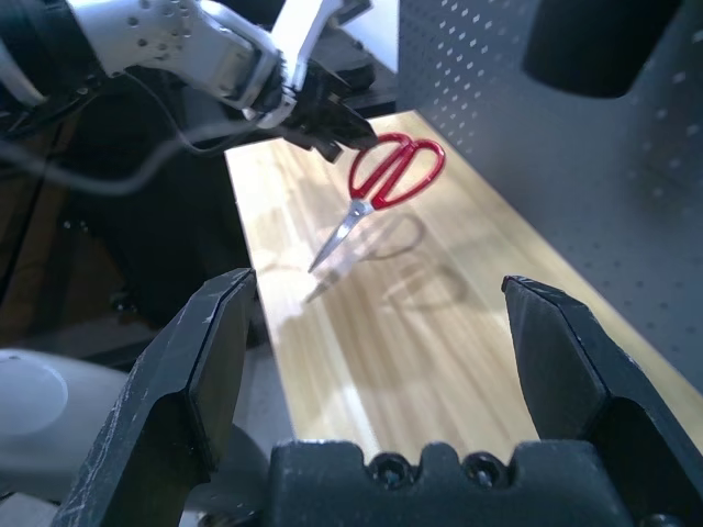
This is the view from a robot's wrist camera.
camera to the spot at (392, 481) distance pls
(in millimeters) 60 mm.
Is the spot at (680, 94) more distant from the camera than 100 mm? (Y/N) Y.
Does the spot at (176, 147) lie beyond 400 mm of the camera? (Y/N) Y.
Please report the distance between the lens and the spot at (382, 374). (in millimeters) 338 mm.
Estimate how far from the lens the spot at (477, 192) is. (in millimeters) 501 mm.
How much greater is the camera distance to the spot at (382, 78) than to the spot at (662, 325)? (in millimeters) 703 mm.
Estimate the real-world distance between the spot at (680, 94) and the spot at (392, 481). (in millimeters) 328 mm.
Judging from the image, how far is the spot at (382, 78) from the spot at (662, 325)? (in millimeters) 866 mm.
